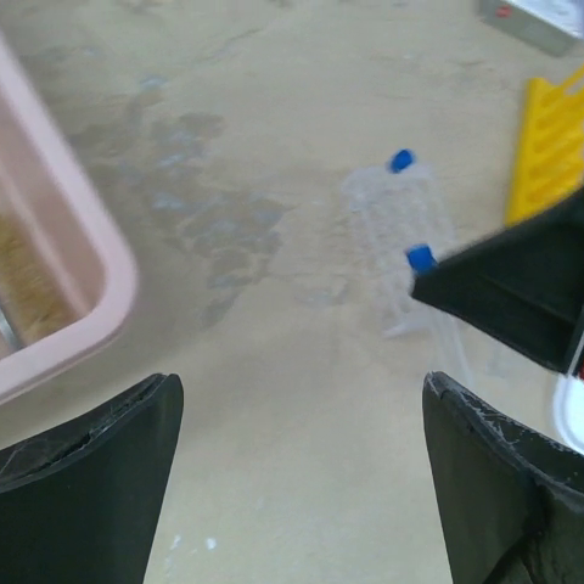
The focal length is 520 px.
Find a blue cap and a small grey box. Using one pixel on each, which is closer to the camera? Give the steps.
Blue cap: at (400, 161), depth: about 36.6 cm
Small grey box: at (529, 27), depth: about 58.3 cm
Compare the depths: 36.6 < 58.3
Closer: blue cap
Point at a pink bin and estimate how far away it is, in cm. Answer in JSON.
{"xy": [31, 164], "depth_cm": 22.7}
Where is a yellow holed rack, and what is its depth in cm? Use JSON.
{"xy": [550, 167], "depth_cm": 51.3}
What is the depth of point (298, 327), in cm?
39.1
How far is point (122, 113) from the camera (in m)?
0.39
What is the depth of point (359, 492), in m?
0.37
